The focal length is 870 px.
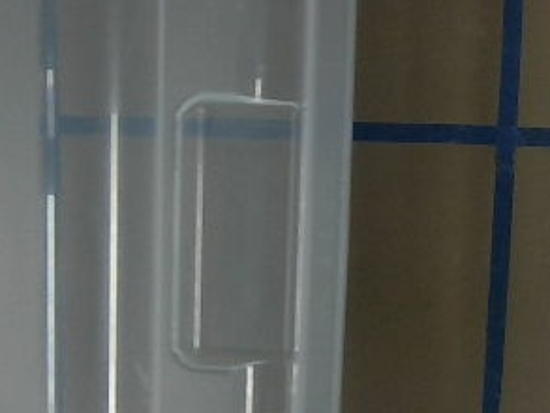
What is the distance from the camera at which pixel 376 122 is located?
447 millimetres

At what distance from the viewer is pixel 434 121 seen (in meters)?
0.443

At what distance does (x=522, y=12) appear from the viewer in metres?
0.429

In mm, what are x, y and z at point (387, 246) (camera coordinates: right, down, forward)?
(59, 21, 457)

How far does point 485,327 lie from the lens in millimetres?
458

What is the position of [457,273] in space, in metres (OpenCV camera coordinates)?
(0.096, 0.035, 0.455)

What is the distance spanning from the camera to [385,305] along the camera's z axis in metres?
0.462

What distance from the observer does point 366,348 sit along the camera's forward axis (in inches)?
18.40

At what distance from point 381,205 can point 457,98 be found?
0.223ft

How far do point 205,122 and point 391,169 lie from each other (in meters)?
0.099

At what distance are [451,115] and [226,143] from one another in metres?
0.117

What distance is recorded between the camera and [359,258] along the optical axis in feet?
1.508

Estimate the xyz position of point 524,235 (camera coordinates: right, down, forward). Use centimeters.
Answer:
(13.1, 1.5, 44.8)

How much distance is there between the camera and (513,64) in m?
0.434

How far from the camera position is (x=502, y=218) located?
44.8cm
